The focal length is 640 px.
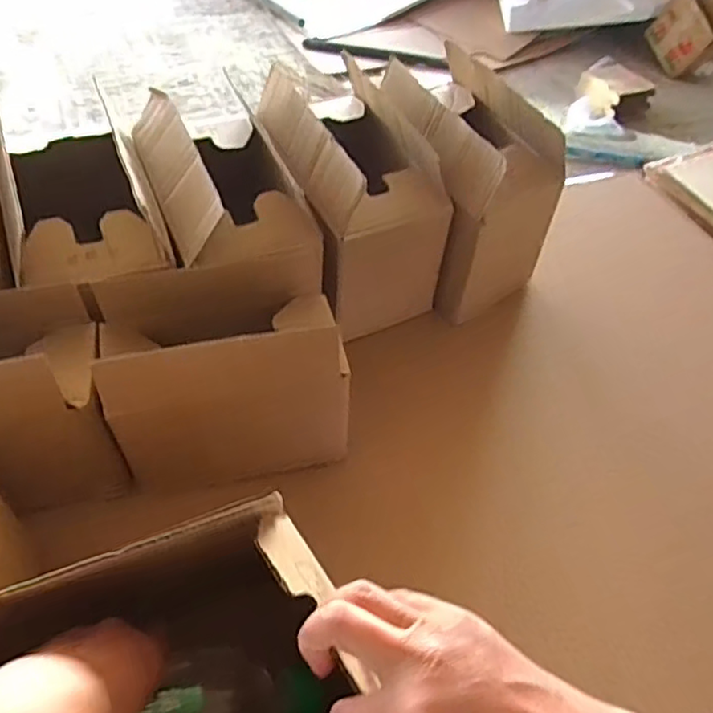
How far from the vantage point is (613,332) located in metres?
1.182

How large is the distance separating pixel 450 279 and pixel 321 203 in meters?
0.179

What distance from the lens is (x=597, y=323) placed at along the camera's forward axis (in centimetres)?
121.0

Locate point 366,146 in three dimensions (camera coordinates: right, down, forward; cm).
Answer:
(1.2, -24.4, 73.8)

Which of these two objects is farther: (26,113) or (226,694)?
(26,113)

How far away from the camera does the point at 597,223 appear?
1.134 meters

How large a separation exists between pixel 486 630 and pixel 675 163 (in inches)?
37.94

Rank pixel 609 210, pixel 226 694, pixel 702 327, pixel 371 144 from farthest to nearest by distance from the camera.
pixel 609 210
pixel 702 327
pixel 371 144
pixel 226 694

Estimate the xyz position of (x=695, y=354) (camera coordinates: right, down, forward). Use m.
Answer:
(0.538, -0.003, 1.008)

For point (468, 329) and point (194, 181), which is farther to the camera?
point (468, 329)

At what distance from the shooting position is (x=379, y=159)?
0.738 metres

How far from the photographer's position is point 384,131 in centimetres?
72.4

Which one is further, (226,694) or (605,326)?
(605,326)

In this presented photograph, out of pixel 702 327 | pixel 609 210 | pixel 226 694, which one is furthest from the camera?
pixel 609 210

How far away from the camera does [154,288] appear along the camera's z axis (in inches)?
22.34

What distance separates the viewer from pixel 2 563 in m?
0.430

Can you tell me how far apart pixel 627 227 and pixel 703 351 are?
0.239 m

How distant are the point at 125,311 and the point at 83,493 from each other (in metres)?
0.165

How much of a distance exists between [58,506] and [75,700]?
1.075 feet

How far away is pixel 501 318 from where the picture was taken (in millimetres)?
813

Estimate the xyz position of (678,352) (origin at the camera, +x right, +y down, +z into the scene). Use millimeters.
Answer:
(528, -7, 1045)

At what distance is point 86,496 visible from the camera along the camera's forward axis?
0.564 m

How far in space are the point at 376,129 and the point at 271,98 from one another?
0.409 feet
